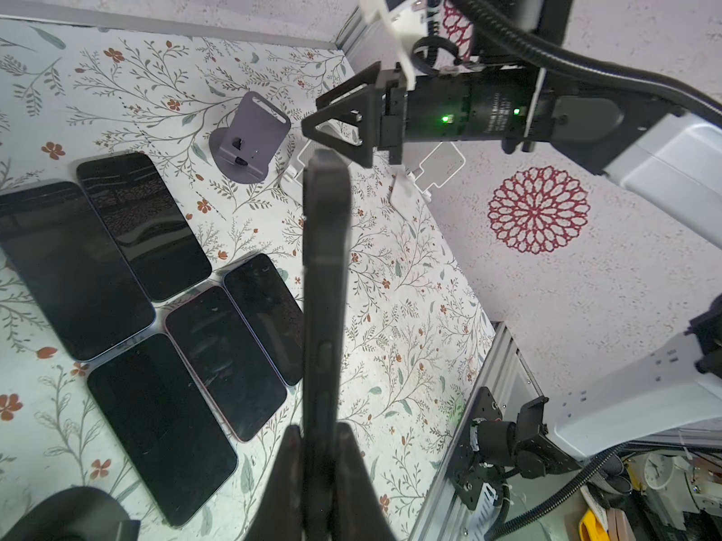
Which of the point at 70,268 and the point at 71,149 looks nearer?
the point at 70,268

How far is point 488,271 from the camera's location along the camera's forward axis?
77.4cm

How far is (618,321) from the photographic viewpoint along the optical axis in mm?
678

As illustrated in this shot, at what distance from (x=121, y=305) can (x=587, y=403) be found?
0.539 m

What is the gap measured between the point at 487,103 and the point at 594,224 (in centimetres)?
48.6

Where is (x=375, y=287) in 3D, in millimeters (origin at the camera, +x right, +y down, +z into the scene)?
(18, 26, 512)

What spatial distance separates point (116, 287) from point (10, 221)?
0.299ft

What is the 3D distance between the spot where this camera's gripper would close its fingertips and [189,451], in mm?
239

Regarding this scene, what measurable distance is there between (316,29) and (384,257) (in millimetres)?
492

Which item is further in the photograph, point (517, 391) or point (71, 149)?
point (517, 391)

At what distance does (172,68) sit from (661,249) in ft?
2.722

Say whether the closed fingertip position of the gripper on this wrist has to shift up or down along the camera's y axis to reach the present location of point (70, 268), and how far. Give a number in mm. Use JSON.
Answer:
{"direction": "up", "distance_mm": 52}

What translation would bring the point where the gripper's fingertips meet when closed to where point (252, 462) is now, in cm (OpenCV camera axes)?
(-9.9, 13.4, 20.6)

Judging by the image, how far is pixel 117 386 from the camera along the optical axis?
231 millimetres

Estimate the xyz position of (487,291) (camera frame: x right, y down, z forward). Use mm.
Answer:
(302, 48, 792)

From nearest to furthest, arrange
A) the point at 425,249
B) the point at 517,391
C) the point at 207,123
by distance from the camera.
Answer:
the point at 207,123 < the point at 425,249 < the point at 517,391

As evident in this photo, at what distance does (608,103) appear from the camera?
0.798ft

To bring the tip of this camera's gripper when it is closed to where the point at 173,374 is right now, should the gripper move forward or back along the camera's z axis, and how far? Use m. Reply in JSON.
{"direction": "forward", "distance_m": 0.169}

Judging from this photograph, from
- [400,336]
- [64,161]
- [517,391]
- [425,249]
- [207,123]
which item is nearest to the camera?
[64,161]

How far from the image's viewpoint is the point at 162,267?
284 millimetres

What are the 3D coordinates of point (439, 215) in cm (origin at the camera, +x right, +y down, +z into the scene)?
(18.7, -12.8, 78.4)

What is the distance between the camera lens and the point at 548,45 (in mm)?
232

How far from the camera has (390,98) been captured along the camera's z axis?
266mm

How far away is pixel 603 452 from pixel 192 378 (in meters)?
0.521

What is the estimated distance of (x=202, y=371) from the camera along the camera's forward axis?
0.282m

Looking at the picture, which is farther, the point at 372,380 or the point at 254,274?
the point at 372,380

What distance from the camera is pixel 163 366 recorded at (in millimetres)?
259
